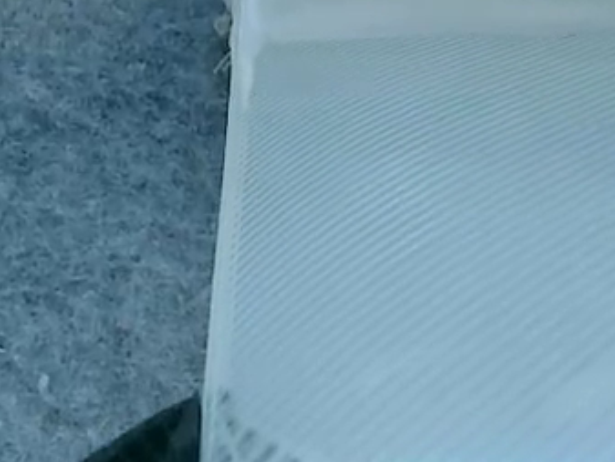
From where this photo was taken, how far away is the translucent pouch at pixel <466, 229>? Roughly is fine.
~0.23 metres
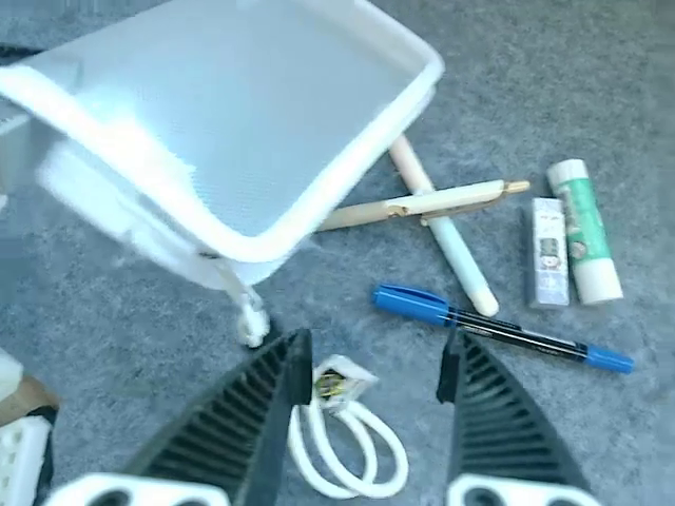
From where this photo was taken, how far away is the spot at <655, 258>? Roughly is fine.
~0.27 metres
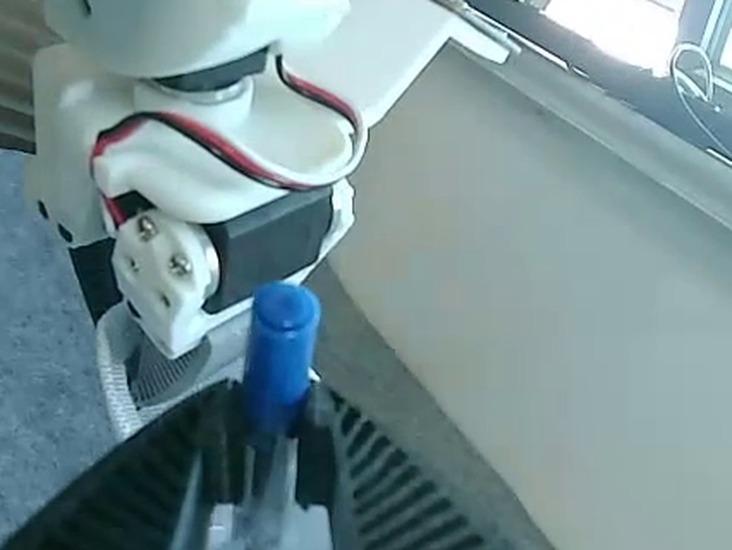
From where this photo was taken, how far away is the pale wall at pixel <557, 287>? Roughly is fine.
~0.55 metres
